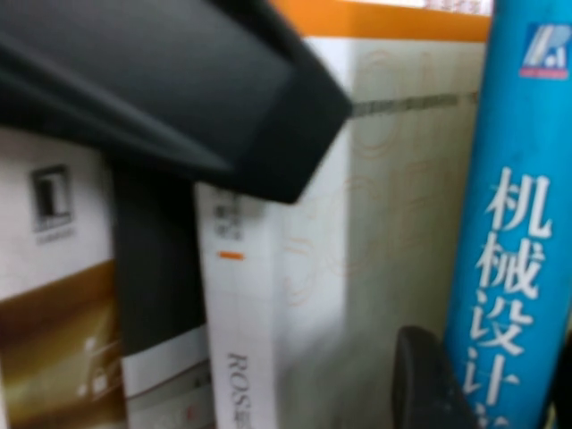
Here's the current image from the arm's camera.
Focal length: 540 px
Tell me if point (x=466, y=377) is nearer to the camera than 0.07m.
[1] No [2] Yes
1
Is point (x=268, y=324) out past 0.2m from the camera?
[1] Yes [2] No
2
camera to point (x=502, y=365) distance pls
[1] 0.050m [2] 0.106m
2
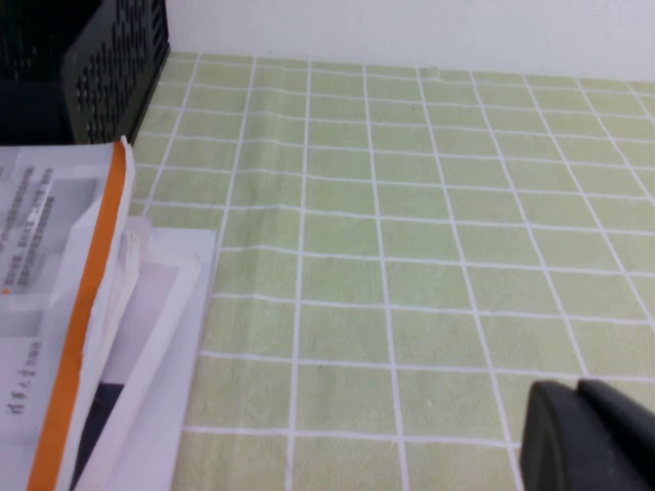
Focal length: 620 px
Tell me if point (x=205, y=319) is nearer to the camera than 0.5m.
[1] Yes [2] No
1
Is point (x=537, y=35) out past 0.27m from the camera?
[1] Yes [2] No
1
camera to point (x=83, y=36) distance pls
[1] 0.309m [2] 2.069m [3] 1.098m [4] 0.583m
1
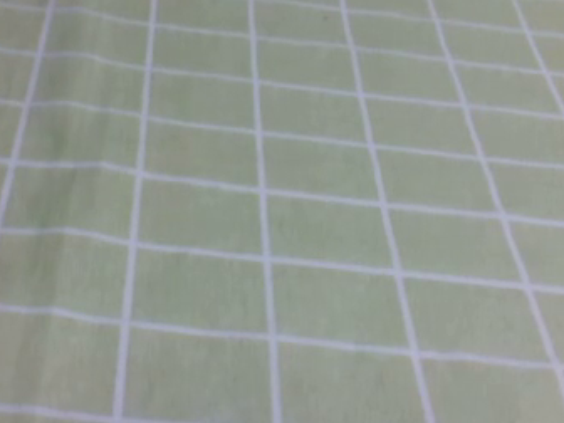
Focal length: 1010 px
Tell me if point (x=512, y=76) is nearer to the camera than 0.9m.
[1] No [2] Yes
2
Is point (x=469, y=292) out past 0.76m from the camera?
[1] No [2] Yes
1
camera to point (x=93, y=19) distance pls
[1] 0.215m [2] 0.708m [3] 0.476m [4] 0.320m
3
